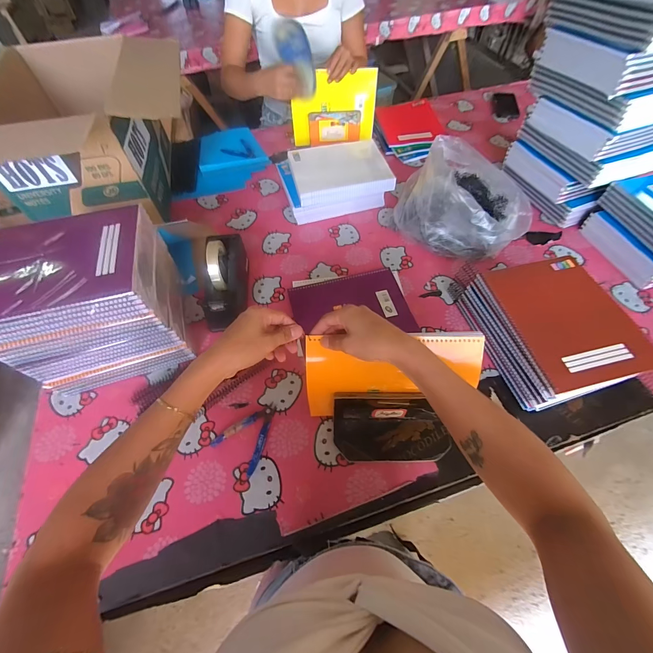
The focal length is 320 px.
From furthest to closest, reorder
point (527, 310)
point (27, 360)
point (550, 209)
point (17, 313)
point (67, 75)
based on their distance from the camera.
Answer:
point (67, 75) → point (550, 209) → point (527, 310) → point (27, 360) → point (17, 313)

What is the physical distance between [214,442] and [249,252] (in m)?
0.47

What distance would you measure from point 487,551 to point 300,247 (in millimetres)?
1315

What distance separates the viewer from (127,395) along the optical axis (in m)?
0.61

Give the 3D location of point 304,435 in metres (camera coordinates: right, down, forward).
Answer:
(-0.039, 0.195, 0.568)

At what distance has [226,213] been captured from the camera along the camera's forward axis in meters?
0.92

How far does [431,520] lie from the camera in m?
1.28

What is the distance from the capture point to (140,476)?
12.65 inches

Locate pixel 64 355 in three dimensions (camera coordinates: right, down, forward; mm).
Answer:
(-465, 52, 562)

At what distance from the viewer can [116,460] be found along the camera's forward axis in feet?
1.05

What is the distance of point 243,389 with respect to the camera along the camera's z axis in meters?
0.62

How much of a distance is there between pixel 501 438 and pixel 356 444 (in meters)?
0.27

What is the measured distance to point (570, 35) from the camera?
2.132 ft

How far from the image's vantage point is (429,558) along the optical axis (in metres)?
1.24

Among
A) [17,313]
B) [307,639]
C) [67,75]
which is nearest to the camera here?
[307,639]

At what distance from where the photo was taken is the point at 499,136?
110.1cm

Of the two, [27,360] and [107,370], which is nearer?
[27,360]

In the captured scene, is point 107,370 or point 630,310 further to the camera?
point 630,310

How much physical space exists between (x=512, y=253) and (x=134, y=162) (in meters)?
0.94

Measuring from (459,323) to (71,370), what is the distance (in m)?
0.78

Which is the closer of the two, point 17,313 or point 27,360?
point 17,313

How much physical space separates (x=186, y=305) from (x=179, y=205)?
0.40m

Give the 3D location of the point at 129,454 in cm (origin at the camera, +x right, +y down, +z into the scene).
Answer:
(-20.0, 13.0, 32.3)
